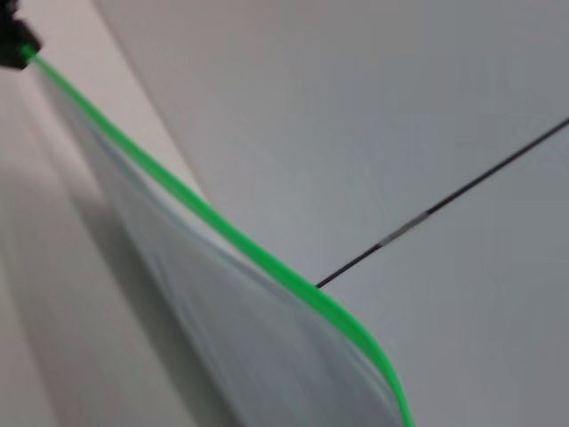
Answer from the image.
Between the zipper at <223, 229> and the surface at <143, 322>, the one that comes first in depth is the surface at <143, 322>.
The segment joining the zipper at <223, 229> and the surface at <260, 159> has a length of 6.8 centimetres.
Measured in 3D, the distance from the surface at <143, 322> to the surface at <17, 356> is 8.9 centimetres.
